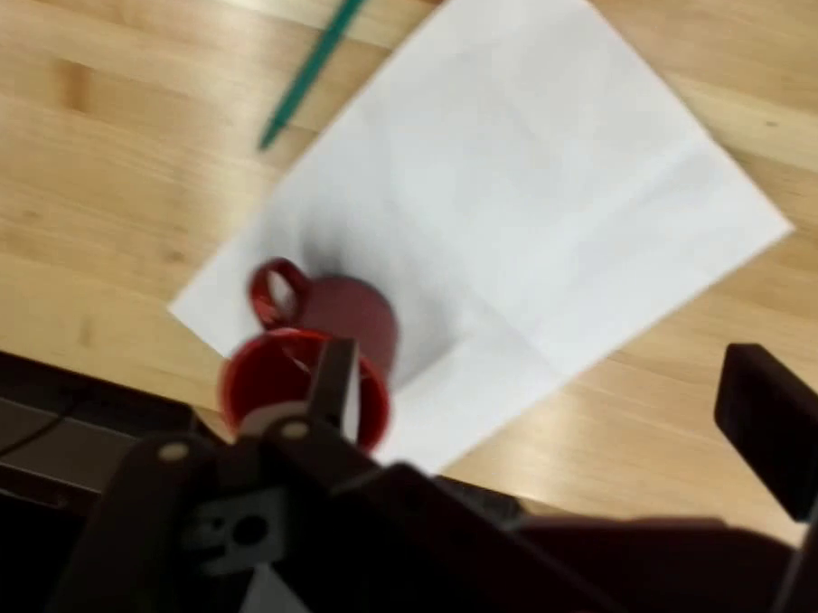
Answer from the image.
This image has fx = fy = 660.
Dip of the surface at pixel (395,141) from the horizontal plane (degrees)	1°
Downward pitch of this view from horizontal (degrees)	62°
